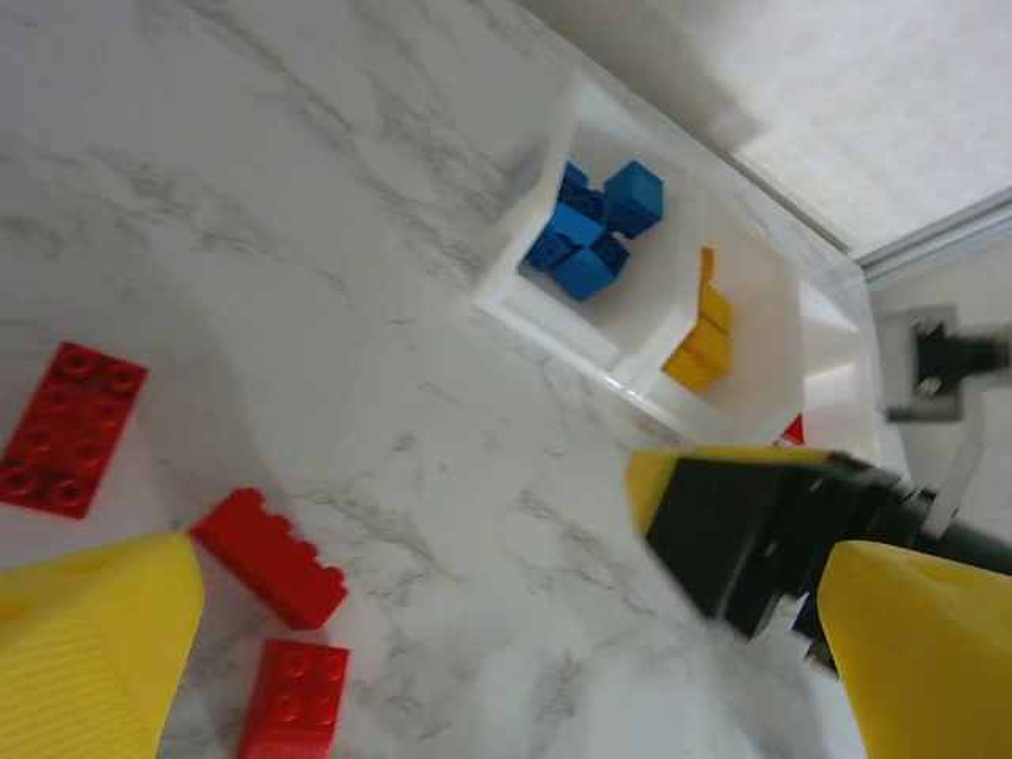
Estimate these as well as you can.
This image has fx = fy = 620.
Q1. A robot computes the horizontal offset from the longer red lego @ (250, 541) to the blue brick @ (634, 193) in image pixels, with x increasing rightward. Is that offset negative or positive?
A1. Positive

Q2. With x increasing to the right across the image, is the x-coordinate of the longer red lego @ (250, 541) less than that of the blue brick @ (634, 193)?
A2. Yes

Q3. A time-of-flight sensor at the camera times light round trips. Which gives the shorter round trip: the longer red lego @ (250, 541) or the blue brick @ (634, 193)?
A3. The longer red lego

